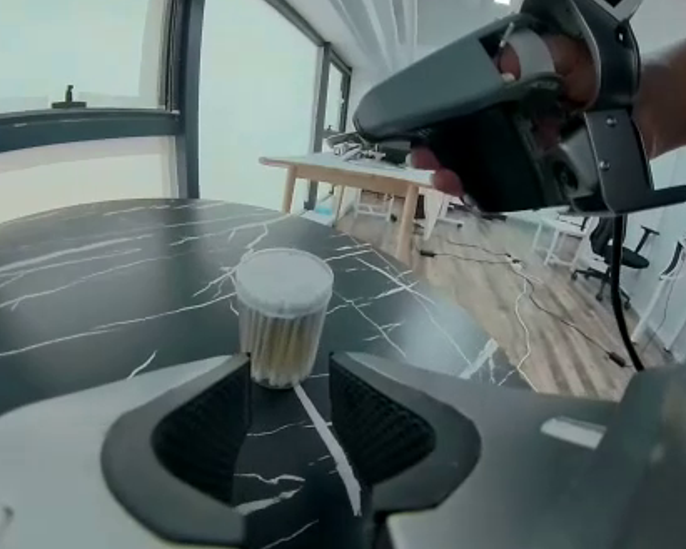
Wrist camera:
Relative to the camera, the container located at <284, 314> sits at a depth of 0.124 m.
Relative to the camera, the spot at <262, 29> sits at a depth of 1.029 m.
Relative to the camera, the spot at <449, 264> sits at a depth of 2.112 m.
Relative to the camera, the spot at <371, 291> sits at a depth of 0.280 m.
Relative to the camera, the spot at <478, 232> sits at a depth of 2.986 m.
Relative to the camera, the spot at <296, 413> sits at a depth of 0.146 m.
